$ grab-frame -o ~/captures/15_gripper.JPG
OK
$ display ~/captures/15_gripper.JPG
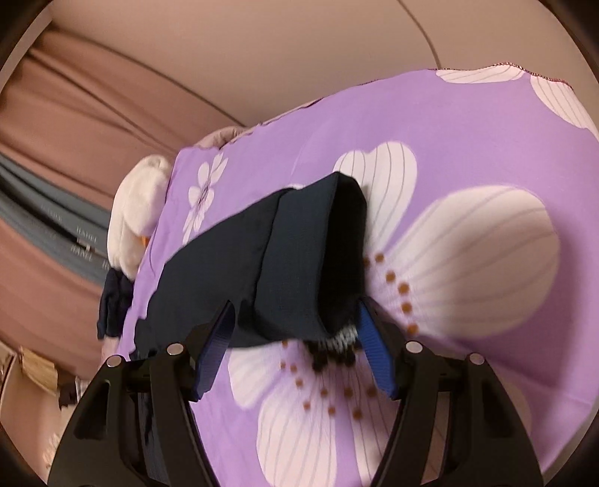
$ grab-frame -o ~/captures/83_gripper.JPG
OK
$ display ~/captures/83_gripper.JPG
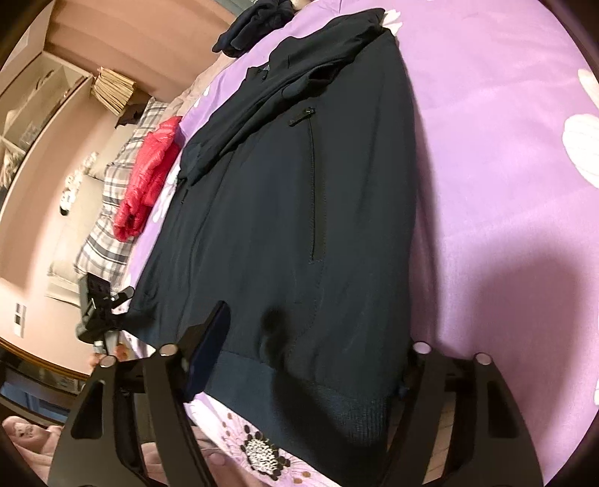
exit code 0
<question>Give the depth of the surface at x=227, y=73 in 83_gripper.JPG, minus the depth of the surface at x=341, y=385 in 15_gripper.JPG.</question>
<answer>20.4 in.</answer>
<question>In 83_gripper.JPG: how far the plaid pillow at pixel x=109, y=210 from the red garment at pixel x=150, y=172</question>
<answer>17.4 in.</answer>
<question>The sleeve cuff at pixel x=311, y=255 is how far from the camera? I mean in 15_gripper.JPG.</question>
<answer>4.4 in.</answer>
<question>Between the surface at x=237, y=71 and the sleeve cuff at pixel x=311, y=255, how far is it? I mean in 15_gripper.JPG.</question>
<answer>43.1 in.</answer>
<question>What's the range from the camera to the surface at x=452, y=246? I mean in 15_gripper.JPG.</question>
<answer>3.6 in.</answer>
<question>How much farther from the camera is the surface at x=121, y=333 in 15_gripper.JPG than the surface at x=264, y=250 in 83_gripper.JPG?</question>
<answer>19.2 in.</answer>
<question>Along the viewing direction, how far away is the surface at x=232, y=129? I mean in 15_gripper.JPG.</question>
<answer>25.7 in.</answer>
